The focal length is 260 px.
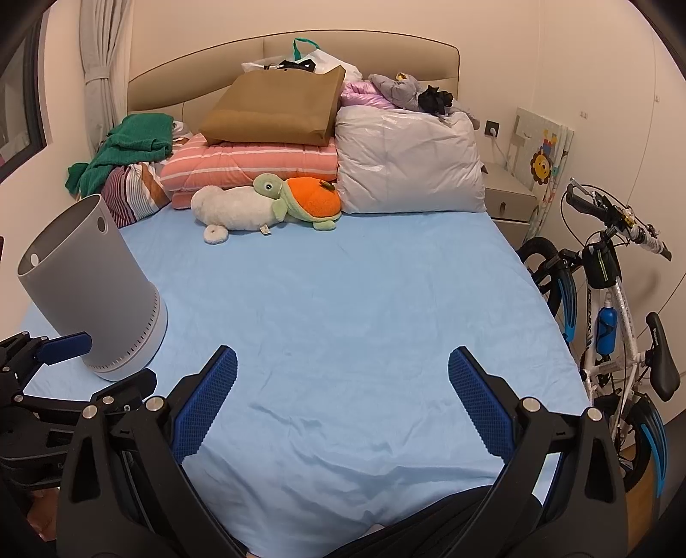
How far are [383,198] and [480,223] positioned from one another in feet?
1.09

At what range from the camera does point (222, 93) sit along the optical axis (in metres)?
0.92

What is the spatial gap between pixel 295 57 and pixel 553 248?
4.175ft

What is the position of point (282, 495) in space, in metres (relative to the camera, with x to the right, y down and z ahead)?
(-0.081, 0.296, 0.259)

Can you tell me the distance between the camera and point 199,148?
706mm

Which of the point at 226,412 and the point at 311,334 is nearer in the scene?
the point at 226,412

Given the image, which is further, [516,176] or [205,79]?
[516,176]

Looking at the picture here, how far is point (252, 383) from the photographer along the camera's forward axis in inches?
15.17

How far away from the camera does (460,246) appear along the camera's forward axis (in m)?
0.66

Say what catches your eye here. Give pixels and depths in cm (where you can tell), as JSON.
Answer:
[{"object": "green-orange plush toy", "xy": [278, 204], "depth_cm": 67.0}, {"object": "brown bag", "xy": [275, 107], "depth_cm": 64.7}, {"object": "striped pink quilt", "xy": [253, 165], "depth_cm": 69.0}, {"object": "white pillow", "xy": [407, 168], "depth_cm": 66.8}, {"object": "bicycle", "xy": [609, 292]}]

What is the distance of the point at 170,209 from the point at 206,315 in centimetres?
59.5

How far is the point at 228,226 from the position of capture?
658mm

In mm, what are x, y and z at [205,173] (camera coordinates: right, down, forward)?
(-420, -313, 687)

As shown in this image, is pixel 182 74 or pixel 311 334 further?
pixel 182 74

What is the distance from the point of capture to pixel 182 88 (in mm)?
865

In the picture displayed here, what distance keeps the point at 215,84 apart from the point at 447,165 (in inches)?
42.62

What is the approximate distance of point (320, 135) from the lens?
0.66 m

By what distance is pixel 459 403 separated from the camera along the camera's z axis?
360 millimetres
